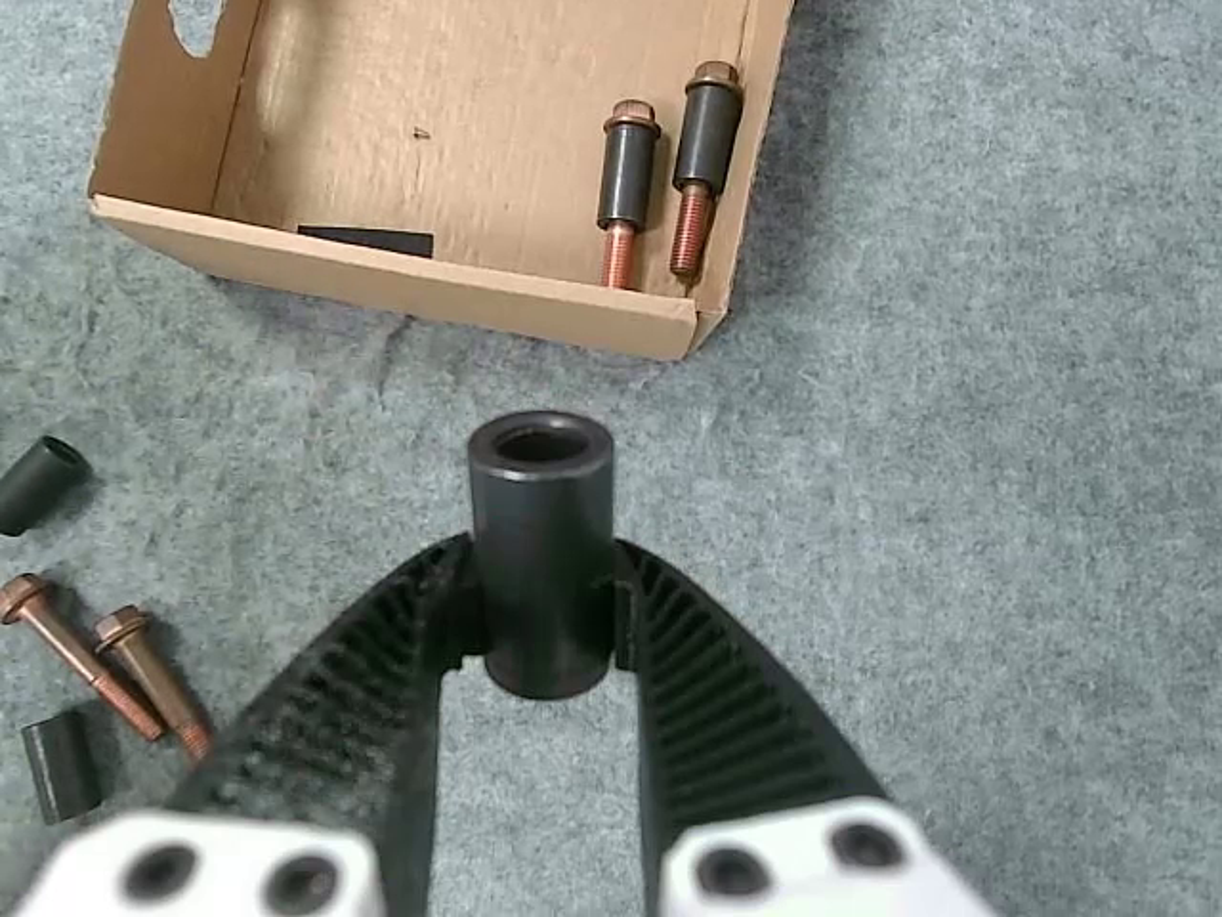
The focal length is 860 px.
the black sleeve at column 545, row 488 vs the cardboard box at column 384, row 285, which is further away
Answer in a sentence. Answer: Of the black sleeve at column 545, row 488 and the cardboard box at column 384, row 285, the more remote from the camera is the cardboard box.
